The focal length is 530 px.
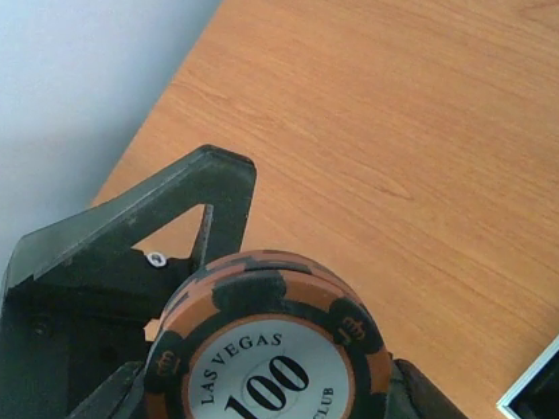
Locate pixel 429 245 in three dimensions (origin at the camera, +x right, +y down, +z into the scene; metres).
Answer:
(0.110, 0.026, 0.393)

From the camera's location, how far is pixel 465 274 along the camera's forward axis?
37.4 centimetres

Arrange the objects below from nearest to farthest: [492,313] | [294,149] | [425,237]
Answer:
[492,313]
[425,237]
[294,149]

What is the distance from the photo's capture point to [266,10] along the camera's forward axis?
1.797 feet

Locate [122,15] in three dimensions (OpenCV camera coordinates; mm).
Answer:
(-177, -219, 582)

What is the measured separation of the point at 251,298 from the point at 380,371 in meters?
0.024

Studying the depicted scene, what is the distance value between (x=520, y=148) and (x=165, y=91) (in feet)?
1.252

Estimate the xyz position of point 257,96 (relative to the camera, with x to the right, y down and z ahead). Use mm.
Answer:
(-22, -113, 522)

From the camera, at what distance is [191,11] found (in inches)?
25.07

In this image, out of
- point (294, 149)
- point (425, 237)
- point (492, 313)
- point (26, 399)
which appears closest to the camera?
point (26, 399)

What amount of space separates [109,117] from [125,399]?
0.607 meters

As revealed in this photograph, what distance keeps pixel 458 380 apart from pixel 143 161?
1.284 feet

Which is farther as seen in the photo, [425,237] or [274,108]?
[274,108]

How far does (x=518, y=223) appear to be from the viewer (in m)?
0.366

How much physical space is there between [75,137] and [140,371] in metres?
0.591

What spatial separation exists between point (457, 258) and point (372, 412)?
314mm

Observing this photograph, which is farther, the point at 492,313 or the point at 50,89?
the point at 50,89

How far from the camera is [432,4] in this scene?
17.63 inches

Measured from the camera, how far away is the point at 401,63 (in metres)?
0.448

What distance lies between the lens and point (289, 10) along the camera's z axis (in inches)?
20.93

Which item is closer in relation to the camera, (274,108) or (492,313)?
(492,313)

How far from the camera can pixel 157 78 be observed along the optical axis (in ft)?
2.146

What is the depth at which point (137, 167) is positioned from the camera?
585 mm
